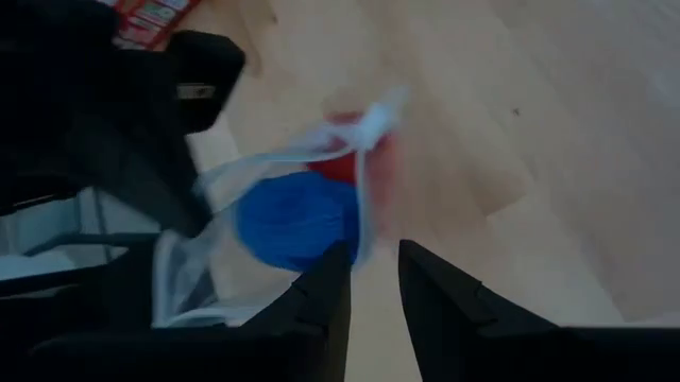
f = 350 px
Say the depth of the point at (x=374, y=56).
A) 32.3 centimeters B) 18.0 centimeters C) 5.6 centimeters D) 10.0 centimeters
A
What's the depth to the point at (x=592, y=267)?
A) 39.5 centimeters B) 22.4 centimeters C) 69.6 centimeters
B
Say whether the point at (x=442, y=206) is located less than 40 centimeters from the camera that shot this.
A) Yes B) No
A
